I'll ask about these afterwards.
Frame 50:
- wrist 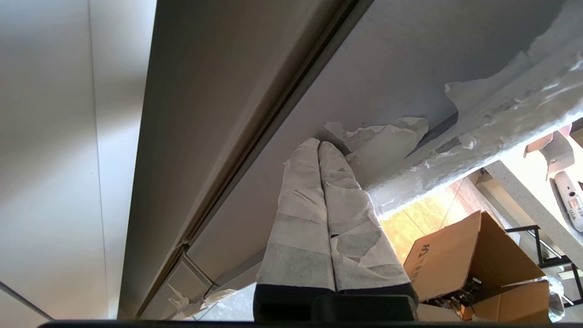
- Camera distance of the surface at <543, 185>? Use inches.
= 24.5
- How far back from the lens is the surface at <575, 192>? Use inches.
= 25.3
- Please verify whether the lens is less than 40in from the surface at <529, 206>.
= yes
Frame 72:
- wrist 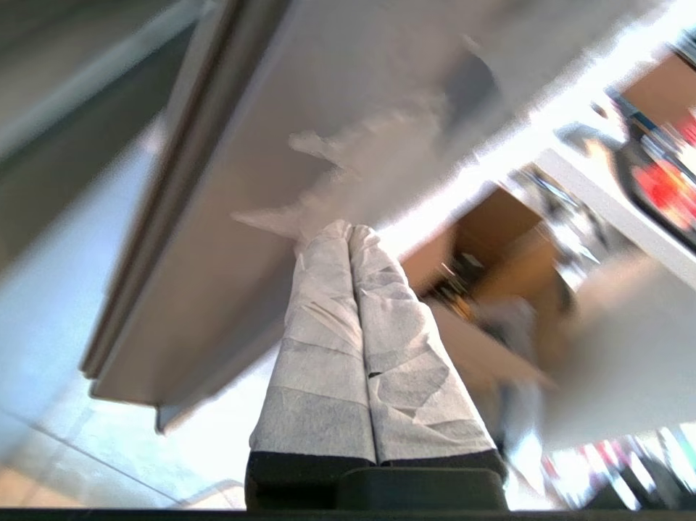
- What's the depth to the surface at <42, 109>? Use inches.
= 14.1
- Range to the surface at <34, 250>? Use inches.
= 13.3
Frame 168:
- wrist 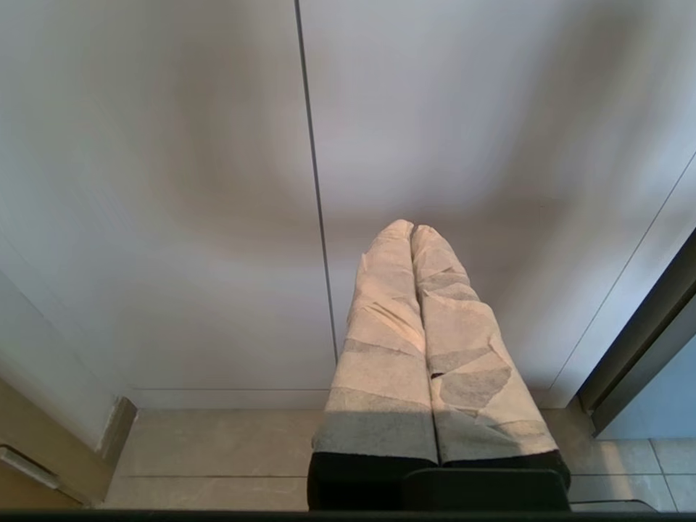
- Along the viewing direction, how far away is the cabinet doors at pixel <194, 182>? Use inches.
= 22.4
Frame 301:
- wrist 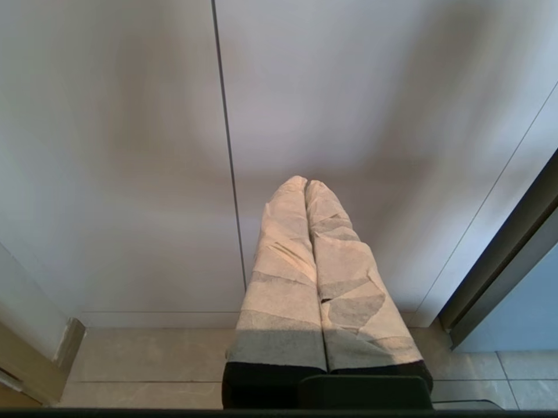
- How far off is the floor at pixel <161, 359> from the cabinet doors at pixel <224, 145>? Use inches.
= 27.7
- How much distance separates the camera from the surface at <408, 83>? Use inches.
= 20.1
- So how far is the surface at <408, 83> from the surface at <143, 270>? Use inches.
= 25.2
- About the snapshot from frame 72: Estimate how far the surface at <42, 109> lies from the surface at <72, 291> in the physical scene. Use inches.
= 6.7
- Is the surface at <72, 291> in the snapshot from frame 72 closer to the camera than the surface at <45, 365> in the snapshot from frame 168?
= yes
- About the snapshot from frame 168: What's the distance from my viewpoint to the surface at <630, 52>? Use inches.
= 17.9
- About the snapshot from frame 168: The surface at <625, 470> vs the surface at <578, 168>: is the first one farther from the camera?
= yes
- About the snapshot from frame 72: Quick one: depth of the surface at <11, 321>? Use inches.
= 14.2
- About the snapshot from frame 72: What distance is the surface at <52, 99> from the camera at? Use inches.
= 14.4
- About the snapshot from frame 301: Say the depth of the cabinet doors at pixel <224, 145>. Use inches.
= 22.4
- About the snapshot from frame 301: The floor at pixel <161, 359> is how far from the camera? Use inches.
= 39.5
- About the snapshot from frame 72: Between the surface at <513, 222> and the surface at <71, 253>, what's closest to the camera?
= surface at <71, 253>
